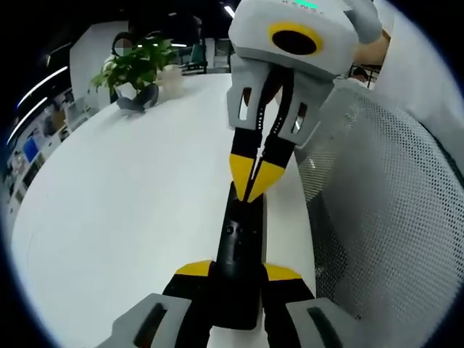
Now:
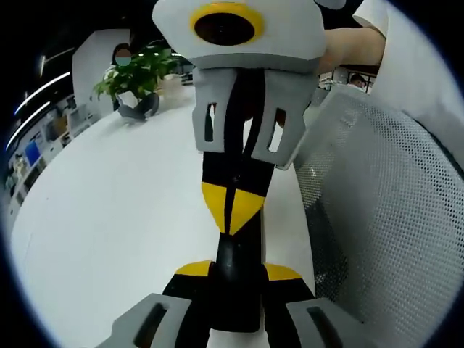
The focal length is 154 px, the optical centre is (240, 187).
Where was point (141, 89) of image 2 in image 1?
[140, 80]
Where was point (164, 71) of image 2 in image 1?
[164, 62]
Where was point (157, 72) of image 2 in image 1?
[156, 63]
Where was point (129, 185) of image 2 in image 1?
[130, 179]
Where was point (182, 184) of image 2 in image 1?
[184, 177]
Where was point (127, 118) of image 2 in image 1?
[125, 110]
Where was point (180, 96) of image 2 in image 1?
[179, 86]
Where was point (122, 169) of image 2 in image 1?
[122, 162]
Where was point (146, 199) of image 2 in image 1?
[147, 194]
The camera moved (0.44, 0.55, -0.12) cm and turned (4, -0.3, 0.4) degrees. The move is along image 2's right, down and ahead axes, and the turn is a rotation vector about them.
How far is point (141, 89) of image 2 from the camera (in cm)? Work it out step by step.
In image 1: (140, 80)
Lens distortion: too large to triangulate
Depth by eye: about 40.1 cm
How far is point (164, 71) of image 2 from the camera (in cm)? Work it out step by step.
In image 1: (164, 62)
Lens distortion: too large to triangulate
Depth by eye: about 41.6 cm
